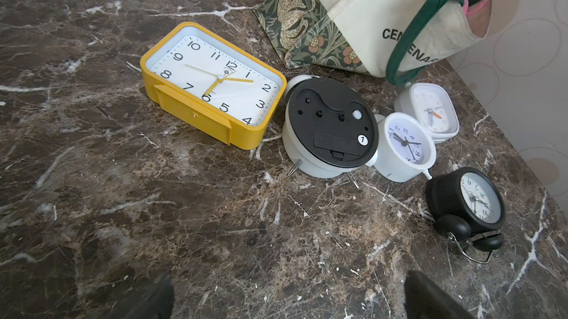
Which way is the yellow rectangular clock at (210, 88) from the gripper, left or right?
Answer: Left
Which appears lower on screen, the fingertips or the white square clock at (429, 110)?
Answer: The fingertips
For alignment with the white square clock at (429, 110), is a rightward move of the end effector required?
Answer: Yes
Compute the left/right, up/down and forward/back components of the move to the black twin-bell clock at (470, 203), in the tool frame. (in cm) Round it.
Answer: 23cm right; 11cm down; 18cm forward
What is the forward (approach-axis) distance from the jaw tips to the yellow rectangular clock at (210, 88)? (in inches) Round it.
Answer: 8in
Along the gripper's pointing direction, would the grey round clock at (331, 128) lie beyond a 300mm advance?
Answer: No
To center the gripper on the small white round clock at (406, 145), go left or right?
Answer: Right
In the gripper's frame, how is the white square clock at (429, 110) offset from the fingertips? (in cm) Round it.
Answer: 23cm right; 3cm down; 30cm forward
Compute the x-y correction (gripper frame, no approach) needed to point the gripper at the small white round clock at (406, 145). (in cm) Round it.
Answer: 17cm right; 6cm down
